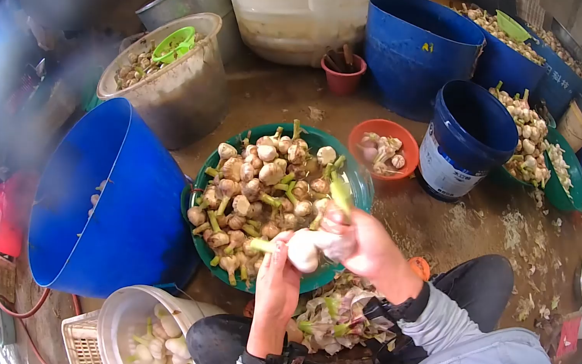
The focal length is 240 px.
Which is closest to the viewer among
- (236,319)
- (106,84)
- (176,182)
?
(236,319)

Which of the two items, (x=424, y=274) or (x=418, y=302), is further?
(x=424, y=274)

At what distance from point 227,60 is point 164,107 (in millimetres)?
927

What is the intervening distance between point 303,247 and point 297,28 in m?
1.010

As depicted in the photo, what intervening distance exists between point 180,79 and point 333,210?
2.595 feet

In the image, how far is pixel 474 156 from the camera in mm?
533

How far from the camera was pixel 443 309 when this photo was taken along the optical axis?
0.235 m

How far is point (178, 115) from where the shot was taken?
0.895 m

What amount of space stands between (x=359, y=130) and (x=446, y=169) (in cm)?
36.9

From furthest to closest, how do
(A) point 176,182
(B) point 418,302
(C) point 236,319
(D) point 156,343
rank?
(A) point 176,182 → (D) point 156,343 → (C) point 236,319 → (B) point 418,302

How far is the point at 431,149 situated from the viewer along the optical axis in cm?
69.2

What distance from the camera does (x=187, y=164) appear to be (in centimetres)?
99.4

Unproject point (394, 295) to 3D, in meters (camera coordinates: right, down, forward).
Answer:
(0.135, 0.147, 0.264)

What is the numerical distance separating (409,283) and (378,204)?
1.924ft

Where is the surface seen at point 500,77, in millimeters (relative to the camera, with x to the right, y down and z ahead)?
(1024, -534, 736)

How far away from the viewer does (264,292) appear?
281 millimetres

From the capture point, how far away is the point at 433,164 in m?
0.700

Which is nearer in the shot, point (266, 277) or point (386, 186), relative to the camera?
point (266, 277)

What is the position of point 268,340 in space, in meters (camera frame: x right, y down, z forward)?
(-0.032, 0.214, 0.268)

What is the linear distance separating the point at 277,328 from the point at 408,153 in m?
0.815

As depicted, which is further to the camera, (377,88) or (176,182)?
(377,88)

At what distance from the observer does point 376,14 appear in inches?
28.75

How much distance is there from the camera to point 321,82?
117.1 cm
